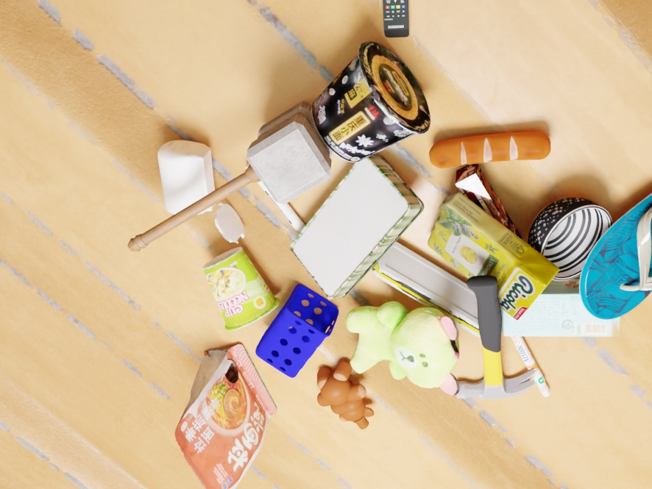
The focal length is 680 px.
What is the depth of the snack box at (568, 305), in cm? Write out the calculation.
Edge pixels: (502, 318), (619, 318)
Actual size: about 17.6 cm
Size in the image = 619 - 502 = 117 px
Distance from the camera = focal length * actual size / size in the image = 680 * 17.6 / 117 = 102.3 cm
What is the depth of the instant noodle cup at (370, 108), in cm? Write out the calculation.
Edge pixels: (315, 124), (417, 80)
Actual size: about 14.7 cm
Size in the image = sqrt((417 - 315)^2 + (124 - 80)^2) = 111 px
Distance from the camera = focal length * actual size / size in the image = 680 * 14.7 / 111 = 90.1 cm
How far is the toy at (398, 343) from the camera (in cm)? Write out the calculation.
Edge pixels: (346, 328), (459, 354)
Actual size: about 17.9 cm
Size in the image = sqrt((459 - 346)^2 + (354 - 328)^2) = 116 px
Distance from the camera = focal length * actual size / size in the image = 680 * 17.9 / 116 = 104.9 cm
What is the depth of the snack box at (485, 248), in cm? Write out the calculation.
Edge pixels: (438, 213), (540, 293)
Actual size: about 18.3 cm
Size in the image = sqrt((540 - 438)^2 + (293 - 213)^2) = 130 px
Distance from the camera = focal length * actual size / size in the image = 680 * 18.3 / 130 = 95.7 cm
